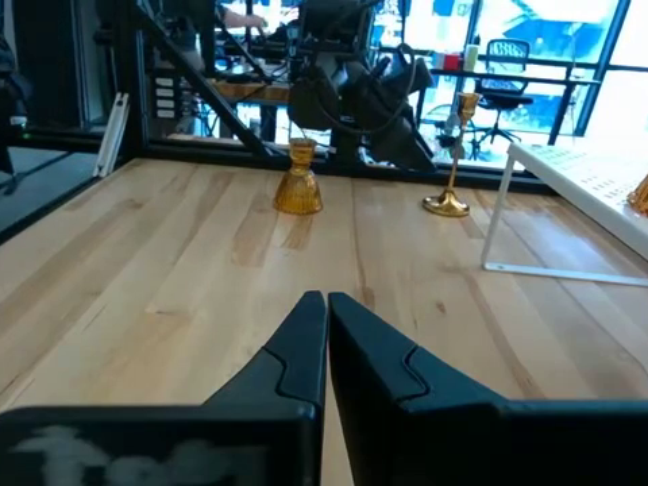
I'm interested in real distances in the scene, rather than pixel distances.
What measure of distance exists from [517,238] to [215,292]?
1.294 feet

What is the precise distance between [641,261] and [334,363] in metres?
0.590

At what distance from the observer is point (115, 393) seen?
281 millimetres

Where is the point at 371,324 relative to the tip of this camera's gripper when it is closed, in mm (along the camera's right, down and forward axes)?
(6, -3, -24)

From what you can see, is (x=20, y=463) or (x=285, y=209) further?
(x=285, y=209)

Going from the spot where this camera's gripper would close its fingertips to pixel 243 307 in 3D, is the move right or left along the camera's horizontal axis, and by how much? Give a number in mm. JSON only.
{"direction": "left", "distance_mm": 74}

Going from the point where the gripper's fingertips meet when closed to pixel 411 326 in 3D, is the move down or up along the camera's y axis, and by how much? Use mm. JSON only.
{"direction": "down", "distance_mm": 53}

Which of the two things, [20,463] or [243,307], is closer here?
[20,463]

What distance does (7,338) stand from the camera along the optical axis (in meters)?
0.315

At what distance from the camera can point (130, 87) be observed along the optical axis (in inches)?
26.51

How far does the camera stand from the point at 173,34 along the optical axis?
2.179ft

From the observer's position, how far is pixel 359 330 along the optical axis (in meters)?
0.084

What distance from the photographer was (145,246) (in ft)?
1.515

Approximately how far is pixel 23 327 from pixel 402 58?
1.646ft

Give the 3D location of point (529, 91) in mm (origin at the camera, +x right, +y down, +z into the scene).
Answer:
(1474, -1093, 3243)

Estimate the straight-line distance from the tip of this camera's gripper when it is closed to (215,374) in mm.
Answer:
226

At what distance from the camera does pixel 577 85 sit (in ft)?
10.747

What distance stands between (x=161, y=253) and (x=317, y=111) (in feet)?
0.767

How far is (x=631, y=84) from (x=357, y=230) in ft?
12.143

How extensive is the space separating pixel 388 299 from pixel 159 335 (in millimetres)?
207

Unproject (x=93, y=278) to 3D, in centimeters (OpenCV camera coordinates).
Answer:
(-21.7, 3.4, 39.9)

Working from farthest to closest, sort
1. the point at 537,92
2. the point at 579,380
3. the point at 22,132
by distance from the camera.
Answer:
the point at 537,92 > the point at 22,132 > the point at 579,380

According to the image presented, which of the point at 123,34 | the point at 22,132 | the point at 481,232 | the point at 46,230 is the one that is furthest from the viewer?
the point at 22,132

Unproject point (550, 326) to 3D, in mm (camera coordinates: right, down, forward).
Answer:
(201, 74, 405)

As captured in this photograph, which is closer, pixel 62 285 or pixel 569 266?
pixel 62 285

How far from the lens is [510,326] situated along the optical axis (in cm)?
39.8

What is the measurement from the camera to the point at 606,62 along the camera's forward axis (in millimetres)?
3240
